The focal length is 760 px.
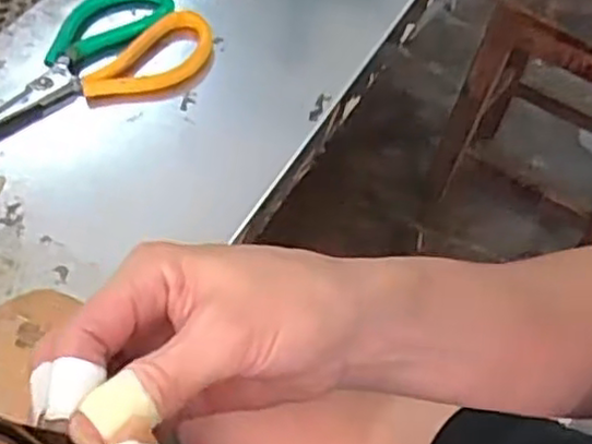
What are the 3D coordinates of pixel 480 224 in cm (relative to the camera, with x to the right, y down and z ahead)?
(32.1, 0.4, 133.3)

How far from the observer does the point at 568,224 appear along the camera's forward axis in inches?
51.70

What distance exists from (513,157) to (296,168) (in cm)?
104.6

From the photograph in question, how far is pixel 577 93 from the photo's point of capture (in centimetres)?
148.8

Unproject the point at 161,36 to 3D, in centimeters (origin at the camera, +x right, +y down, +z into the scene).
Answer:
(-9.5, -13.1, 53.2)

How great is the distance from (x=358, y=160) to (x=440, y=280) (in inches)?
44.96

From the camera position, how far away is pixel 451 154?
127.2 cm

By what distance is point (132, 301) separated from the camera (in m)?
0.252

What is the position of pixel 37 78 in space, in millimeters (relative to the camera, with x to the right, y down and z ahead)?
(-175, -98, 510)

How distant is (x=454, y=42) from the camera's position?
181.7 cm

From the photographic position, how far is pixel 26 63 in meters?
0.518

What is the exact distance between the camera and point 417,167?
1.460 metres

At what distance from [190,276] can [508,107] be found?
126.3cm

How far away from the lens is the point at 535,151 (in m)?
1.467

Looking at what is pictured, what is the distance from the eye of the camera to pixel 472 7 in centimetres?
174.3

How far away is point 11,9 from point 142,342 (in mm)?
419
